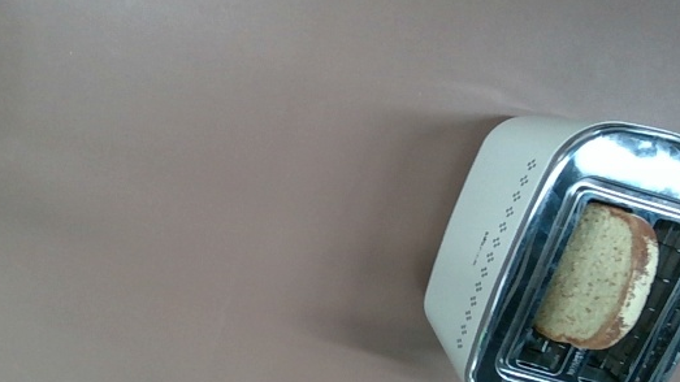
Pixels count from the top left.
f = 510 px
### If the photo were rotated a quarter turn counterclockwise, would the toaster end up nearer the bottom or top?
top

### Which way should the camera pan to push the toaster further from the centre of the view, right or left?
left

